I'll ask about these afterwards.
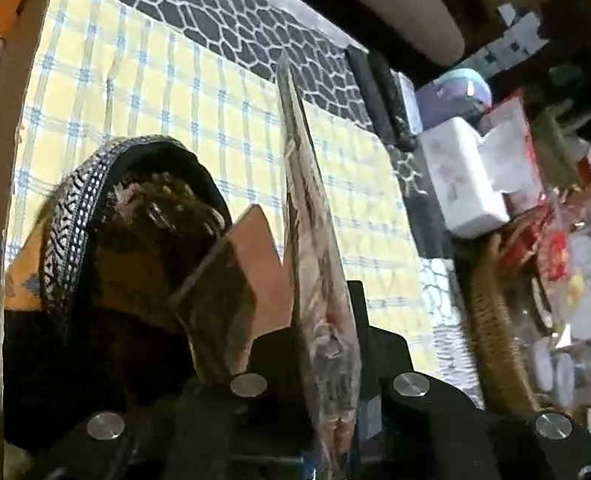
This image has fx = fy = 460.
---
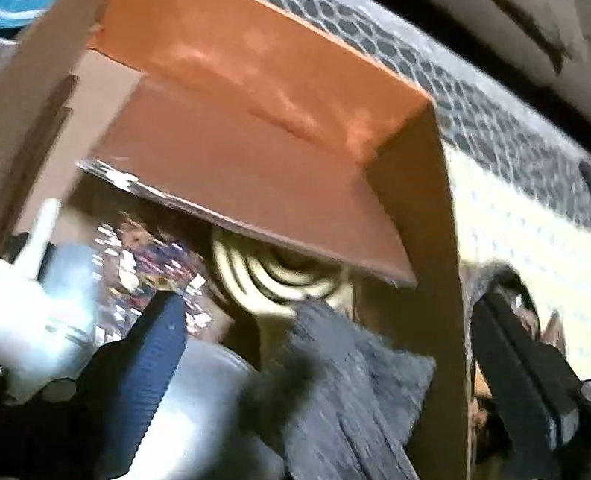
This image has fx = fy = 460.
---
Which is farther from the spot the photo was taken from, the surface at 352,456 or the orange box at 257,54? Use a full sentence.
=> Depth comparison of the surface at 352,456 and the orange box at 257,54: the farther is the orange box at 257,54.
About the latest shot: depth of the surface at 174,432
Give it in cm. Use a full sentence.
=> In camera coordinates, the surface at 174,432 has a depth of 16.1 cm.
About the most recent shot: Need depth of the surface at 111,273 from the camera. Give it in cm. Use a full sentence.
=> The surface at 111,273 appears at a camera distance of 22.2 cm.
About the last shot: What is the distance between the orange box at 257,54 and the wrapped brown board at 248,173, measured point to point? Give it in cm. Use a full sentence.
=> The segment joining the orange box at 257,54 and the wrapped brown board at 248,173 has a length of 9.1 cm.
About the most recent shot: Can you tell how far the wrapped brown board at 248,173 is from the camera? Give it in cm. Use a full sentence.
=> The camera is separated from the wrapped brown board at 248,173 by 24.8 cm.
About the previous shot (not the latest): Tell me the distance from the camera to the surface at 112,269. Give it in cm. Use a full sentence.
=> The z-distance from the camera to the surface at 112,269 is 22.6 cm.
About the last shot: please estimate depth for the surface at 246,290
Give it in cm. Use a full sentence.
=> As far as I can tell, the surface at 246,290 is 24.7 cm from the camera.
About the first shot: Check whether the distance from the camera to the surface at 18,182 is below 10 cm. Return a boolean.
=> False
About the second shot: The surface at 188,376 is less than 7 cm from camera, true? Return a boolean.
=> False
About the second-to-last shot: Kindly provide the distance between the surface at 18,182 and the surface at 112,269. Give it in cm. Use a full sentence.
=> A string stretched from the surface at 18,182 to the surface at 112,269 would measure 8.5 cm.
